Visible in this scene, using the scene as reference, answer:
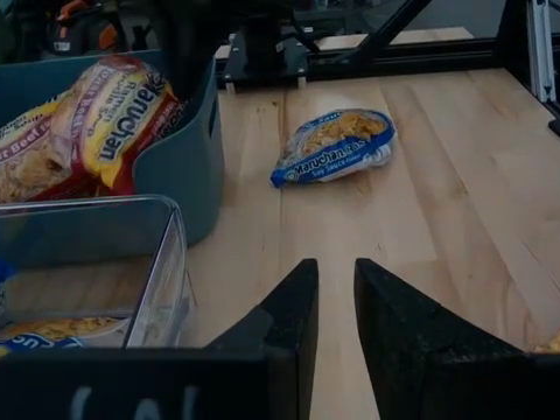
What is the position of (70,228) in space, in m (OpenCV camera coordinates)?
(-0.151, 0.013, 0.283)

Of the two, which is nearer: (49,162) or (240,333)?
(240,333)

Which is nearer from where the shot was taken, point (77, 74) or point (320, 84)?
point (77, 74)

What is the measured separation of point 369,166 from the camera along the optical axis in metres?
0.377

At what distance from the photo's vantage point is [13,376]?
36mm

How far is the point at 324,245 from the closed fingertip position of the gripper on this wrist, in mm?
219

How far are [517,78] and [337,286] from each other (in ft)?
1.452

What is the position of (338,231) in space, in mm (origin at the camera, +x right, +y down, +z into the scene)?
(53, 19, 336)

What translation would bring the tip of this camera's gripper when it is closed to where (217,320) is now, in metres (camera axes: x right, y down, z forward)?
(-0.064, 0.062, 0.176)

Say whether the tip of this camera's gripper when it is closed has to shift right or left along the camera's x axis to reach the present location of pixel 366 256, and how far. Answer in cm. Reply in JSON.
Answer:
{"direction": "right", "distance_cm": 5.5}

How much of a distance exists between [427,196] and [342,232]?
0.096 m

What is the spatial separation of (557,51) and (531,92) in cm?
9.8

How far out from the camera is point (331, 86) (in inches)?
21.64

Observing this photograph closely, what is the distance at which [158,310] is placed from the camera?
192 millimetres

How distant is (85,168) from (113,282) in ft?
0.317

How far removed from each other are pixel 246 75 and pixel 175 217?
0.387m

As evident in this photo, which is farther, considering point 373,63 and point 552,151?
point 373,63

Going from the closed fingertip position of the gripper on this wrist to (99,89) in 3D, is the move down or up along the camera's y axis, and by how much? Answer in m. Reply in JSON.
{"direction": "up", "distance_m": 0.113}

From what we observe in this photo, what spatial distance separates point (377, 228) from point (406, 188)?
0.210ft

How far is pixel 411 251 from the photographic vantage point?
0.309 meters

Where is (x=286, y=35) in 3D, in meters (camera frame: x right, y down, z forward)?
(0.010, -0.262, 0.568)

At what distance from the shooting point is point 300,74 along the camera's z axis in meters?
0.547

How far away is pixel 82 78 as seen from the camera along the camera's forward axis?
0.318 meters

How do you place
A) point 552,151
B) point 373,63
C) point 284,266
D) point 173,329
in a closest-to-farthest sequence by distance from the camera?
point 173,329 → point 284,266 → point 552,151 → point 373,63

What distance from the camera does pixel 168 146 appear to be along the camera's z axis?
0.264 m

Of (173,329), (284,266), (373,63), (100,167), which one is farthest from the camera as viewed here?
(373,63)

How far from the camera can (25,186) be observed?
323 millimetres
